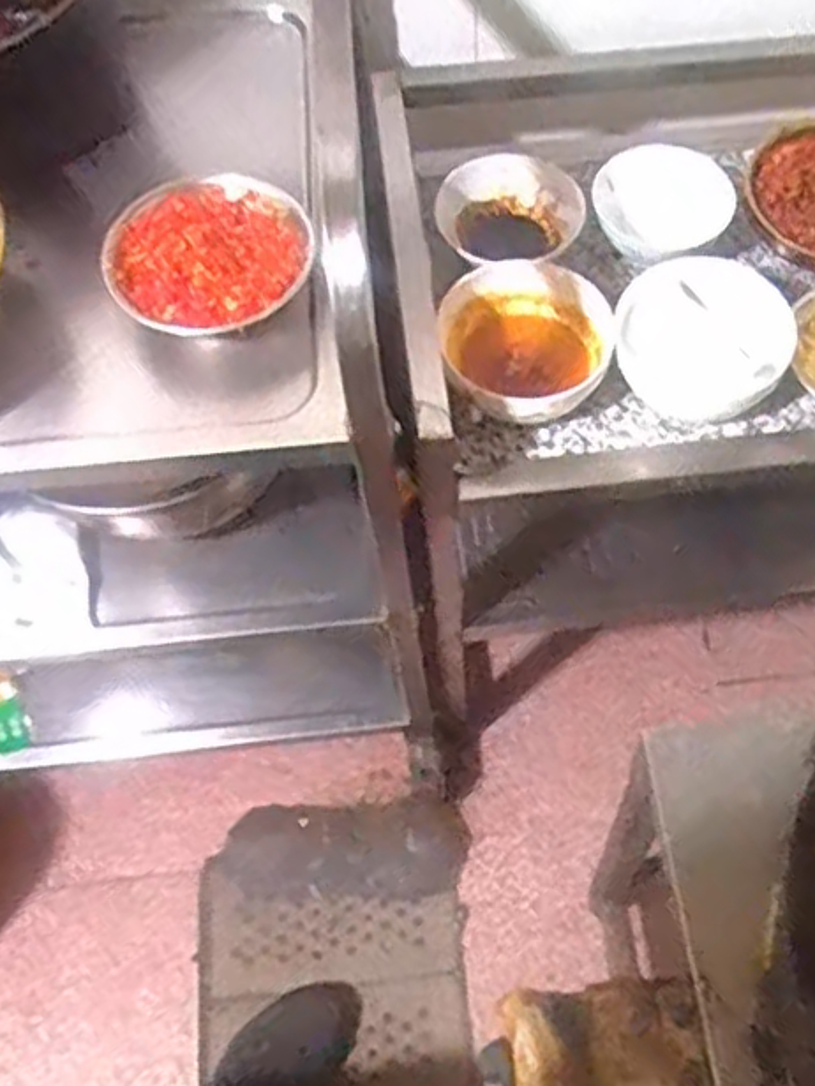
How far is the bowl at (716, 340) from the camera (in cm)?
88.1
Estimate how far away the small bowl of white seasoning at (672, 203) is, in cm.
95.7
